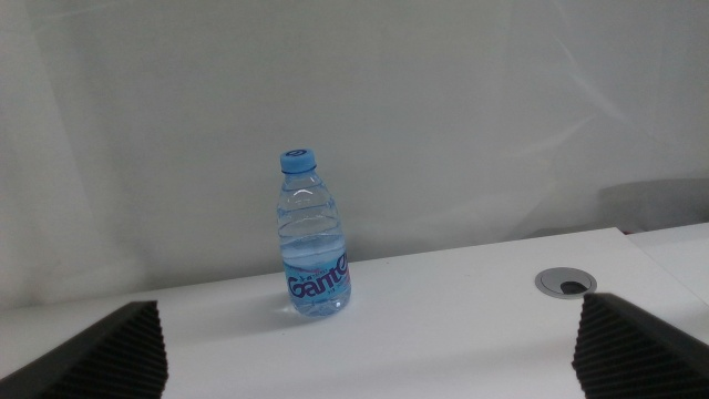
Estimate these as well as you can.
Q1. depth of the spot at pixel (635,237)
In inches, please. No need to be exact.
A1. Roughly 23 inches.

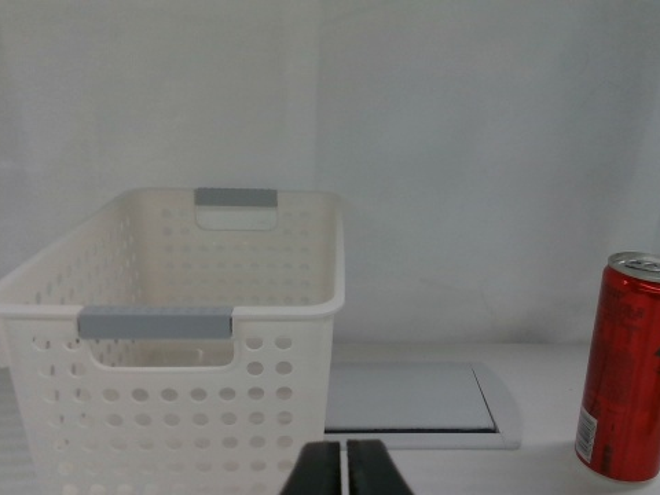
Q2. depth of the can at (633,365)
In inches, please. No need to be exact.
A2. Roughly 15 inches.

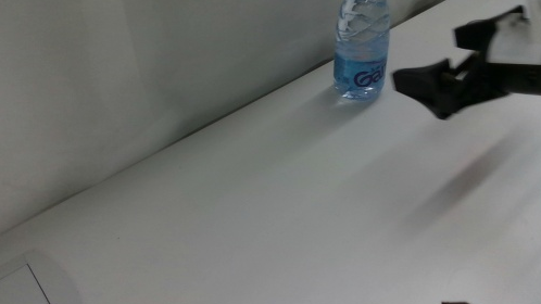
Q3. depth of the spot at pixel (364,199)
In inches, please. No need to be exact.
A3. Roughly 20 inches.

